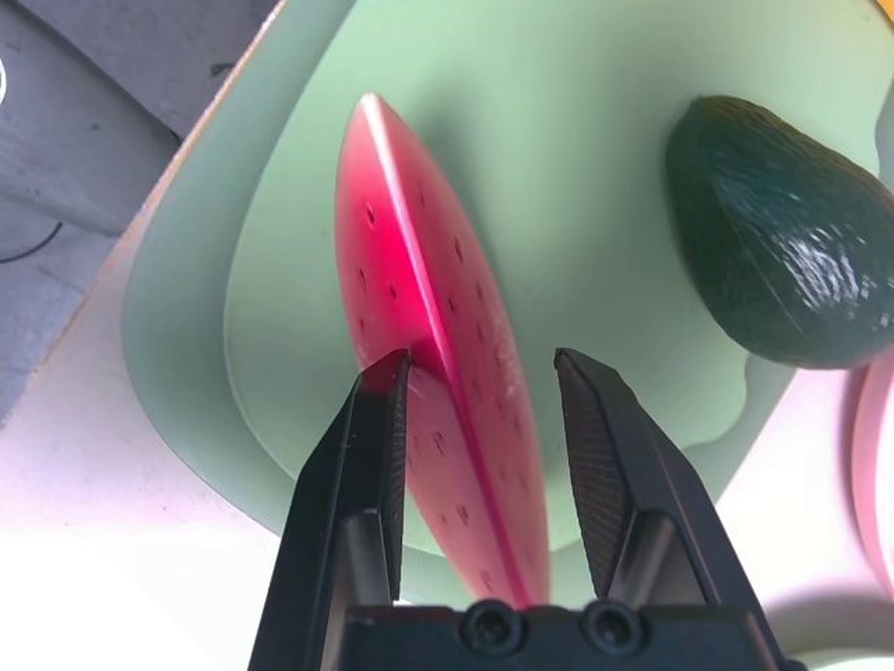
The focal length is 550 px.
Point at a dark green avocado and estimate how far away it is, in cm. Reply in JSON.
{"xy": [784, 224], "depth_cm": 15.5}
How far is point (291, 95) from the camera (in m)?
0.18
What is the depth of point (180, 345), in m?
0.18
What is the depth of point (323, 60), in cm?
18.1
